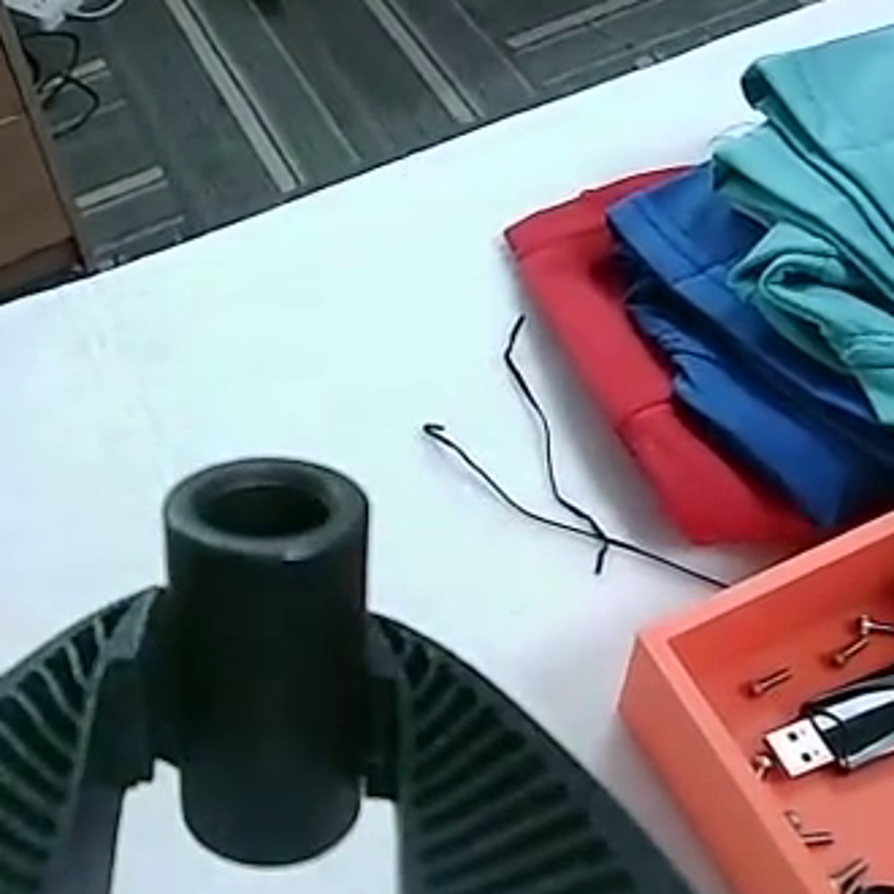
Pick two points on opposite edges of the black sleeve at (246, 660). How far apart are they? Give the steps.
Physical span ≈ 2.2 cm
Endpoints: (161, 658), (370, 665)
Span in the image = √((370 − 161)² + (665 − 658)²) = 209 px
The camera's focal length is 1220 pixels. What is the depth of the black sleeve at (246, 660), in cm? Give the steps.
Depth = focal length × physical span ÷ span in the image = 1220 × 2.2 ÷ 209 = 12.8 cm
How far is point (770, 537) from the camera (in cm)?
33.8
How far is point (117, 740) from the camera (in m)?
0.118
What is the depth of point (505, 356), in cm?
40.2
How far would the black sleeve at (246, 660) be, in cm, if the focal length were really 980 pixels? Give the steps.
Depth = focal length × physical span ÷ span in the image = 980 × 2.2 ÷ 209 = 10.3 cm
